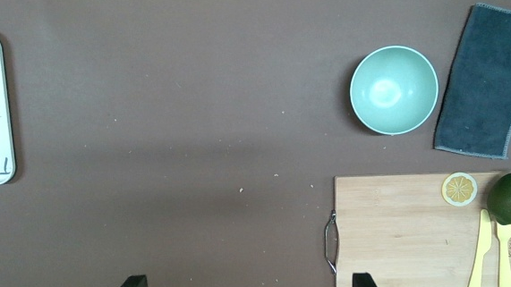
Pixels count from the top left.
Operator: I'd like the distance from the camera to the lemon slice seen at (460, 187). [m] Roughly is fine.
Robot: 0.58 meters or so.
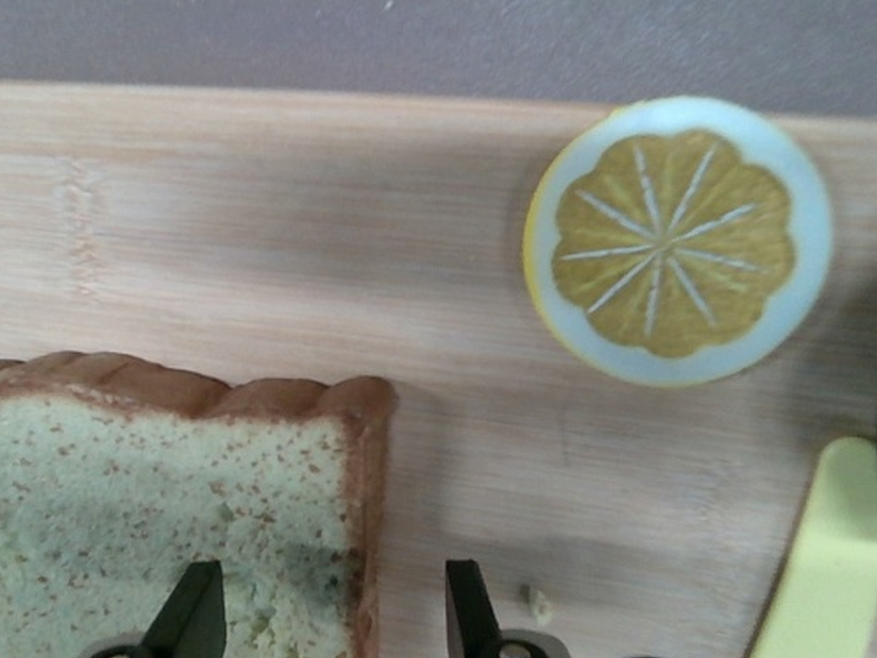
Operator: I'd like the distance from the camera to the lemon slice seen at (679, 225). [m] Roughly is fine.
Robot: 0.14 meters or so.
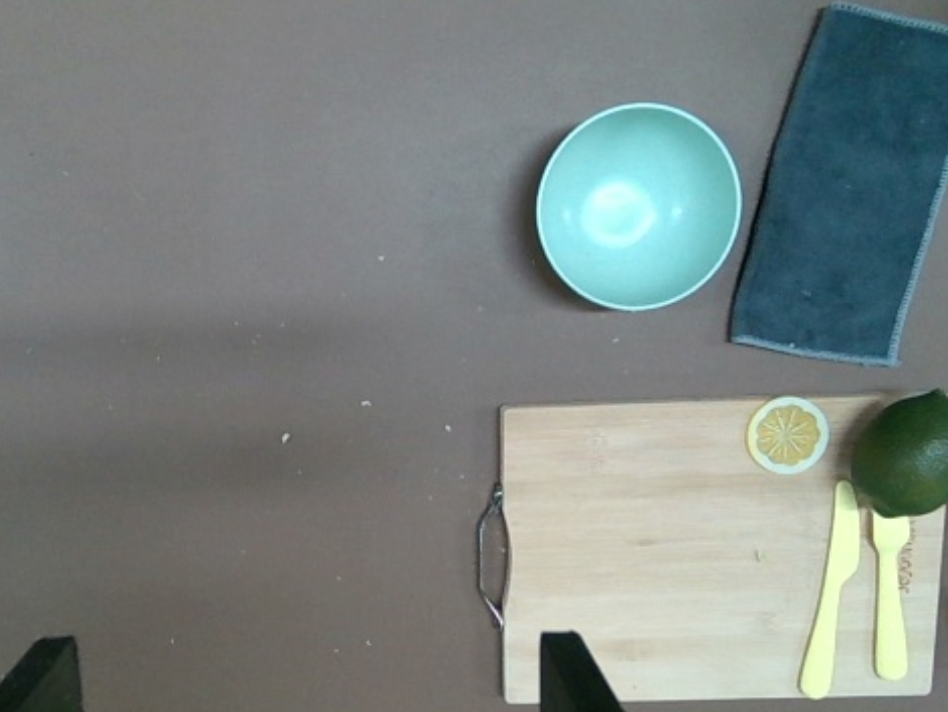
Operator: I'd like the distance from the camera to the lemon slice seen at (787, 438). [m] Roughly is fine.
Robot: 0.57 meters or so.
